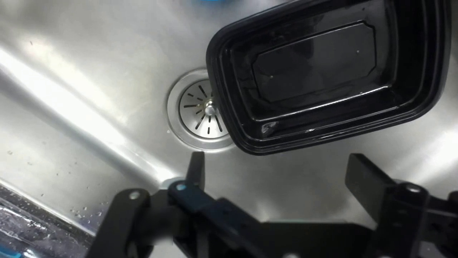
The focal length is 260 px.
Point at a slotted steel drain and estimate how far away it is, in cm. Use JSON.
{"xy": [198, 126], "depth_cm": 34.2}
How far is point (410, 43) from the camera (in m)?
0.265
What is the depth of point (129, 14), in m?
0.284
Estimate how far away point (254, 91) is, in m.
0.314
